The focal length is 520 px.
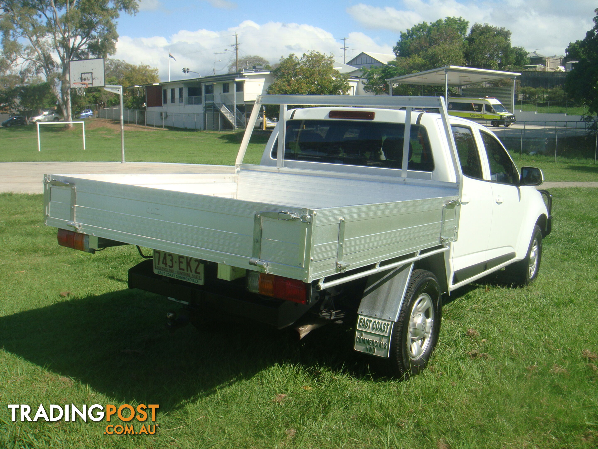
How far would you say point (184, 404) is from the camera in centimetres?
328

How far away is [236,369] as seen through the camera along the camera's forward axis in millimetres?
3746

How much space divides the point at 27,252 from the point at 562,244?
7.69 m

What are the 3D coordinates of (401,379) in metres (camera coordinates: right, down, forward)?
(0.70, 1.06, 3.59)

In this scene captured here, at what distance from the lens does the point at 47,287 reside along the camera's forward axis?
5438mm

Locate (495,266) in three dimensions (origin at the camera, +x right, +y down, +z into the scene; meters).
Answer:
(1.94, 0.41, 5.18)

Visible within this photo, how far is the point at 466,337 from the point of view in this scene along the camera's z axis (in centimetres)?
445

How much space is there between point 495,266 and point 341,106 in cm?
219

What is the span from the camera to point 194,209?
2.94 meters

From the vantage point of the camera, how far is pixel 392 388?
350cm

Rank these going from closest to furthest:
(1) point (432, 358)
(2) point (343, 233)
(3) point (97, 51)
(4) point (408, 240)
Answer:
(2) point (343, 233) < (4) point (408, 240) < (1) point (432, 358) < (3) point (97, 51)

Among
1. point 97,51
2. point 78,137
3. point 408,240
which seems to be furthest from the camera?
point 97,51

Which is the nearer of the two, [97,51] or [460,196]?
[460,196]

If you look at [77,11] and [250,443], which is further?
[77,11]

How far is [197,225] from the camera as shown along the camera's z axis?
2.95 meters

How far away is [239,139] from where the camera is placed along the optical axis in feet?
137

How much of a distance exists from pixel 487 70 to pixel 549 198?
4.89 metres

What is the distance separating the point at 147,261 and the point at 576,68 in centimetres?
2875

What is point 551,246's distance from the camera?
7.97 metres

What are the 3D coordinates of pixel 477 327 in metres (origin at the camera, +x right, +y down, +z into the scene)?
(1.59, 0.92, 4.69)

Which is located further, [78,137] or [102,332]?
[78,137]

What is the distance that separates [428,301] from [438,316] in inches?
8.6

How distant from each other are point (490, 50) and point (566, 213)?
5884cm
